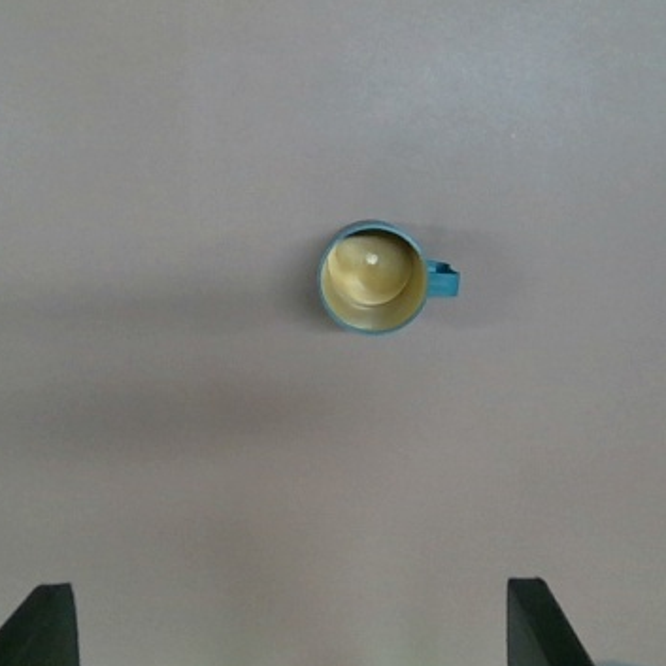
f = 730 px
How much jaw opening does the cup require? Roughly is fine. 10 centimetres
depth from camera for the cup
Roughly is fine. 63 centimetres
